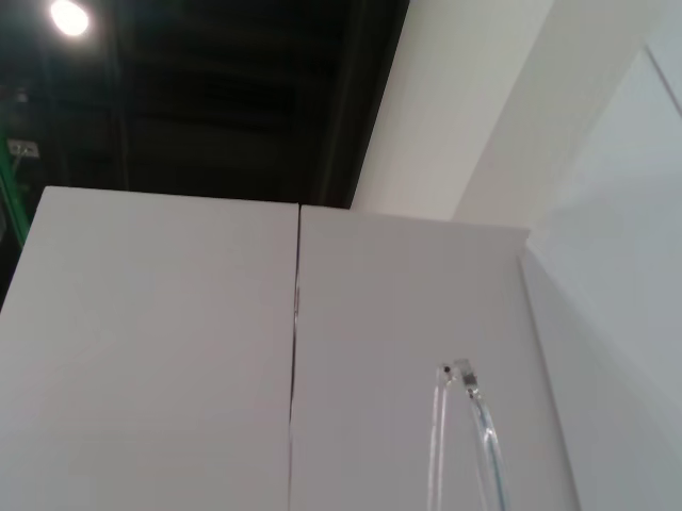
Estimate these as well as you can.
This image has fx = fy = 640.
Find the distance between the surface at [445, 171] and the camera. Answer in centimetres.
approximately 161.1 cm
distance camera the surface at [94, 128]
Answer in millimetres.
approximately 2913 mm
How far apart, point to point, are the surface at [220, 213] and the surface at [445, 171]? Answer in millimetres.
approximately 805 mm
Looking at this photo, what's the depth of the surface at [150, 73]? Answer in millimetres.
approximately 2680 mm
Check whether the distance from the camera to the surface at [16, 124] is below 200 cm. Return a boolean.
false
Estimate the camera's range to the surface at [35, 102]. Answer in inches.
approximately 110.5 in
